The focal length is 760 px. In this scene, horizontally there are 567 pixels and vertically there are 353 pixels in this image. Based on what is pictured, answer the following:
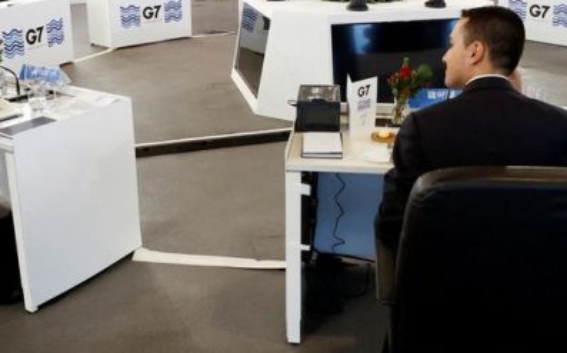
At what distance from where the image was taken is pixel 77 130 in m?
3.18

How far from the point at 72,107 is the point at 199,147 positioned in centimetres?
199

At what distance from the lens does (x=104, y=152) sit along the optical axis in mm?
3342

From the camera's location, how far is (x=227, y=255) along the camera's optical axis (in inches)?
145

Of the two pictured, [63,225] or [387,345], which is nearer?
[387,345]

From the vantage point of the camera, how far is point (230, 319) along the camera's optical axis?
3.12m

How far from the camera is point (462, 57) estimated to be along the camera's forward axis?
2.20m

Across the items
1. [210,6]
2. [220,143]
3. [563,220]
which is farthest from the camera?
[210,6]

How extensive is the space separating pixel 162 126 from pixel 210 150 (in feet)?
2.22

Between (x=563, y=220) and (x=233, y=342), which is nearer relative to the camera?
(x=563, y=220)

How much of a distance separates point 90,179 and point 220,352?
3.19 ft

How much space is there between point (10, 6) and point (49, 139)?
15.2ft

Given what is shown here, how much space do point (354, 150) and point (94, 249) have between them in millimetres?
1331

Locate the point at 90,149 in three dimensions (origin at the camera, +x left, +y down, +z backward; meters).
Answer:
(0.84, -0.12, -3.26)

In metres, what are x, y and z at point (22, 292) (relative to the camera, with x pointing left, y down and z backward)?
(1.13, 0.50, -3.26)

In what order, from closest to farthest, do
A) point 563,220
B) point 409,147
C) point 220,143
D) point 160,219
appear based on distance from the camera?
point 563,220 < point 409,147 < point 160,219 < point 220,143

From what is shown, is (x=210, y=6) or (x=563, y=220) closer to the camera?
(x=563, y=220)

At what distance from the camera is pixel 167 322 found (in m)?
3.10

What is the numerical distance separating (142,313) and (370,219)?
3.54 ft

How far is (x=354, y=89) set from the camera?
115 inches

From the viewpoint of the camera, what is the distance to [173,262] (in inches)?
142

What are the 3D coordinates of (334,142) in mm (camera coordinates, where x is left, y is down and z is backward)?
(-187, -127, -2798)

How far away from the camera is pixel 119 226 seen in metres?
3.54
